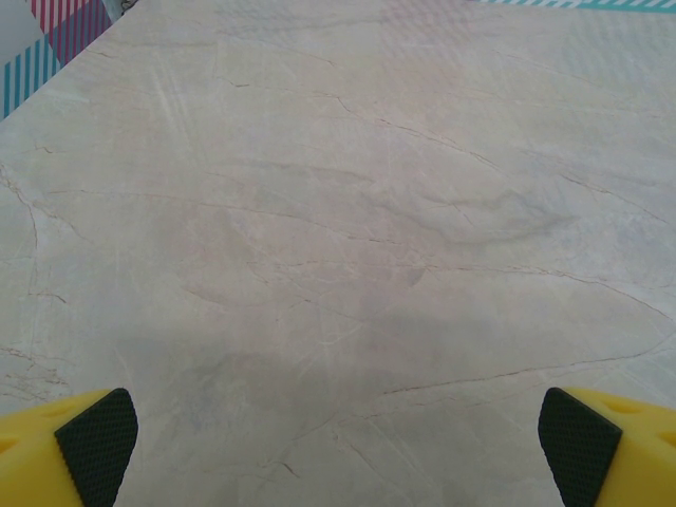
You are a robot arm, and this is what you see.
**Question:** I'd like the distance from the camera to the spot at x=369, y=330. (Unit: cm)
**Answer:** approx. 16.2 cm

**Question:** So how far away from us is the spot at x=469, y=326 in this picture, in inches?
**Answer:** approx. 6.4 in

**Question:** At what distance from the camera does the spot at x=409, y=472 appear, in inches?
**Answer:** approx. 5.2 in

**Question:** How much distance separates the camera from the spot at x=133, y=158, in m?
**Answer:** approx. 0.227 m

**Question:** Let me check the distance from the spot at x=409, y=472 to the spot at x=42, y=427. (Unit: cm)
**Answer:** approx. 10.4 cm

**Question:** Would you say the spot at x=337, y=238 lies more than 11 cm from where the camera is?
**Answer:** yes

